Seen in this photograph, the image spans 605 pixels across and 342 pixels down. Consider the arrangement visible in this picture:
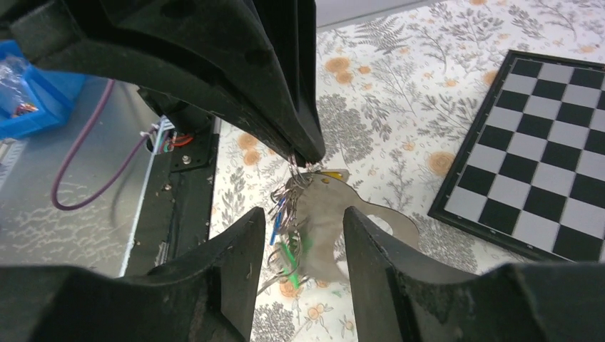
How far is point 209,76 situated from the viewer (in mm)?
104

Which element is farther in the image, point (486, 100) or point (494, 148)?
point (486, 100)

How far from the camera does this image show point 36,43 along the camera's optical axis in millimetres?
70

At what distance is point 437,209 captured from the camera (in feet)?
1.183

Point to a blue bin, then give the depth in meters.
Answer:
(31, 96), 0.606 meters

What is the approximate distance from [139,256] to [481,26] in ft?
2.234

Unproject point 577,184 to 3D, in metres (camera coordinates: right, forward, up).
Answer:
(0.303, 0.339, -0.011)

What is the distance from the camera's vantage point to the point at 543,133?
38.2 cm

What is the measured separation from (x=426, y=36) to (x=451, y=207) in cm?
36.1

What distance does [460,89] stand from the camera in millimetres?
477

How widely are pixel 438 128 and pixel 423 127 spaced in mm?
21

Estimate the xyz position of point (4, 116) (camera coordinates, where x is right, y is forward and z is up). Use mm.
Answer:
(-660, 670, 127)

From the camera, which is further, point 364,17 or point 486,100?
point 364,17

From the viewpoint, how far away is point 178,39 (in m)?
0.079

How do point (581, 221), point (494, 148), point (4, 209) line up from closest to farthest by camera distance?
1. point (581, 221)
2. point (494, 148)
3. point (4, 209)

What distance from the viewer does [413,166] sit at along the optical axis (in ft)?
1.385

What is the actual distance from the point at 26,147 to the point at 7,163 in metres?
0.045

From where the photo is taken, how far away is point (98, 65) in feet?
0.267
